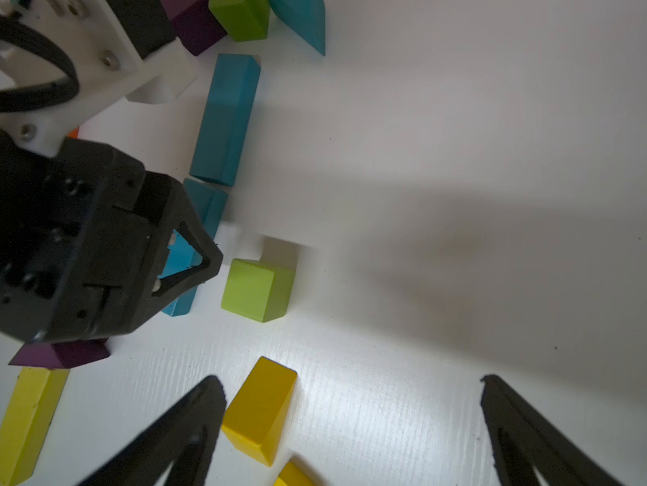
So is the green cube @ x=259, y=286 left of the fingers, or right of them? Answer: Left.
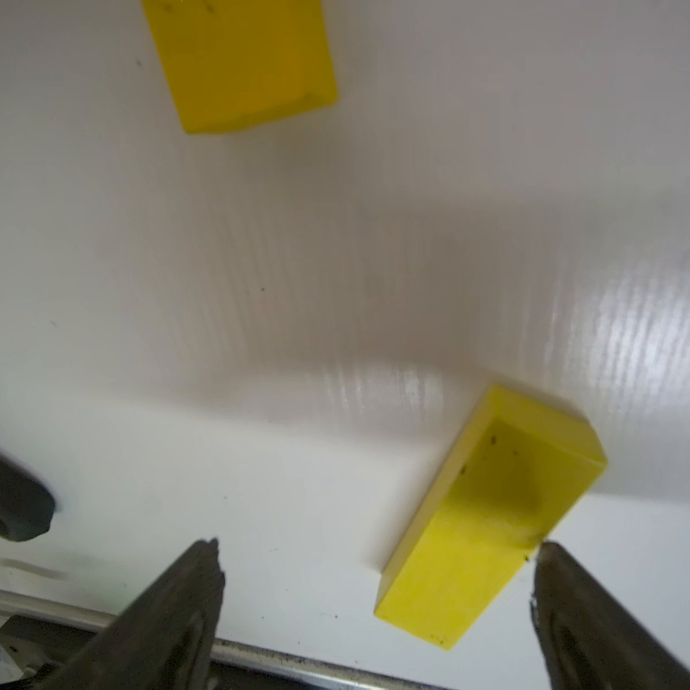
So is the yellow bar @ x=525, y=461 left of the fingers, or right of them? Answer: Right.
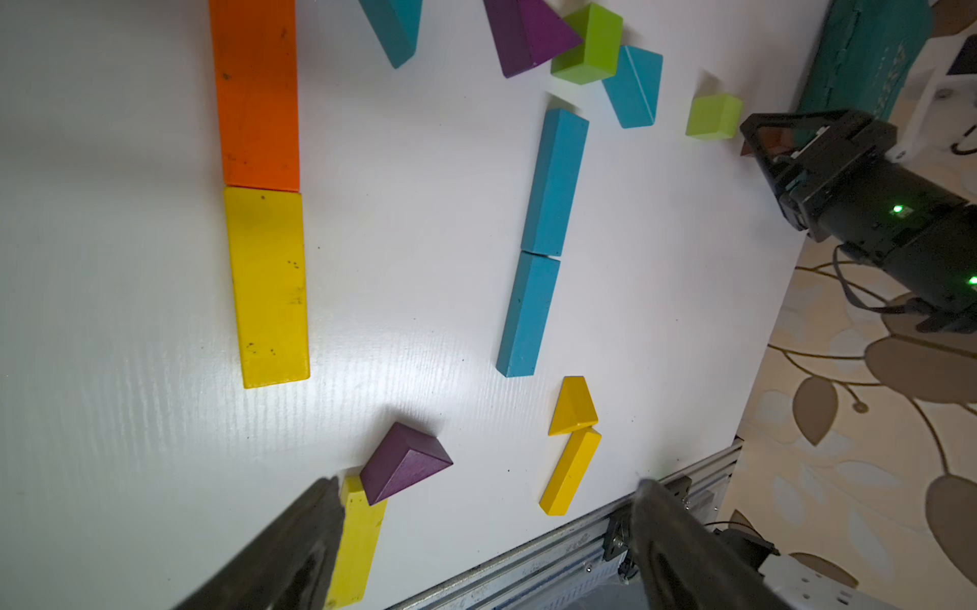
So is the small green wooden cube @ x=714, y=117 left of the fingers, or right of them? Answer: Right.
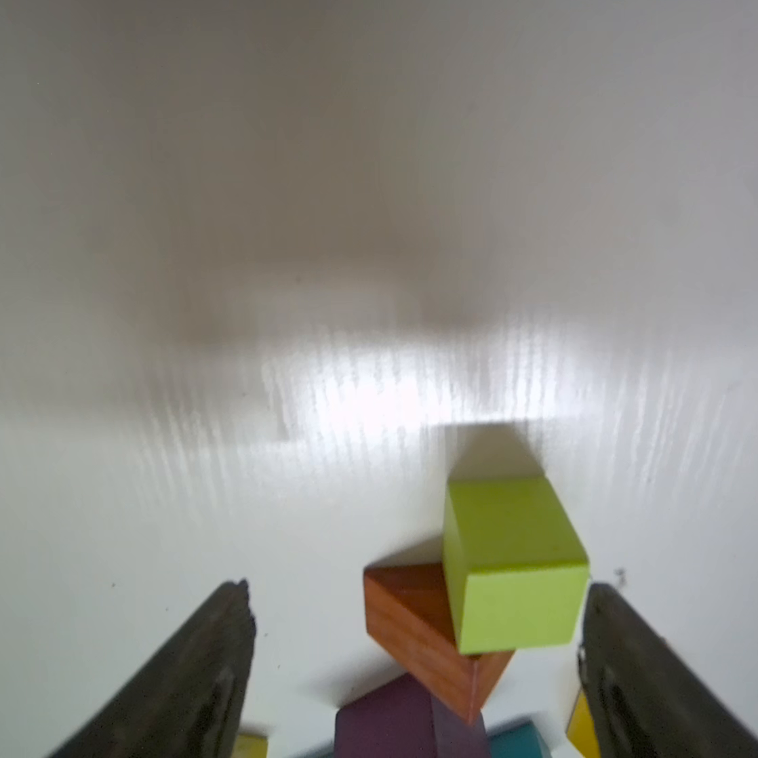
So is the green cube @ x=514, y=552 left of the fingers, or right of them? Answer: Right.
